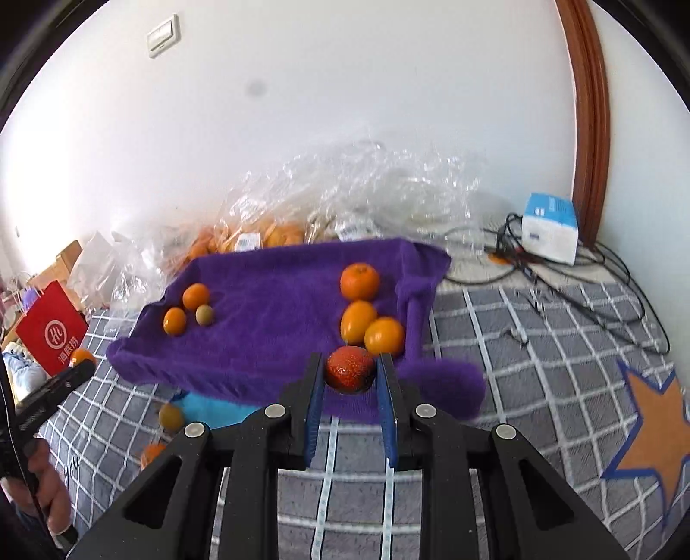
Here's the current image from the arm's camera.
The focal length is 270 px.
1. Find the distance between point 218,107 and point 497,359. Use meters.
0.58m
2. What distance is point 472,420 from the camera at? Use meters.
0.17m
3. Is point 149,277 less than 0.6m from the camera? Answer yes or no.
Yes
